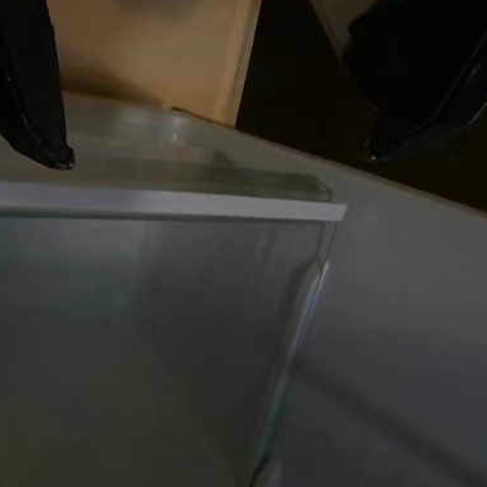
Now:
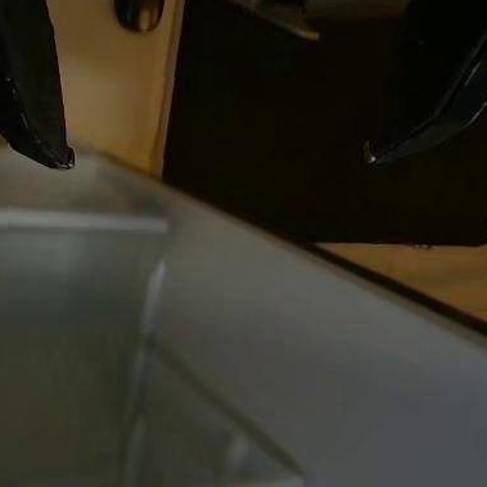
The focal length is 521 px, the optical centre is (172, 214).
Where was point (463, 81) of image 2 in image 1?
on the gripper
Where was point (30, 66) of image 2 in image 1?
on the gripper
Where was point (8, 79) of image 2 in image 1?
on the gripper
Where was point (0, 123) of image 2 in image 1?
on the gripper
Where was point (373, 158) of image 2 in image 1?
on the gripper
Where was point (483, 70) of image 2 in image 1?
on the gripper
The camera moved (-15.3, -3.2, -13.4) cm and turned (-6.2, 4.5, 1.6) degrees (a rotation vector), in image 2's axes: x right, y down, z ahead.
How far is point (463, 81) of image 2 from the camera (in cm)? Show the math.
Match in image 1: it moves with the camera, so can't triangulate
Depth ≈ 7.8 cm
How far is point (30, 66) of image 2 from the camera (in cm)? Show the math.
Match in image 1: it moves with the camera, so can't triangulate
Depth ≈ 8.3 cm
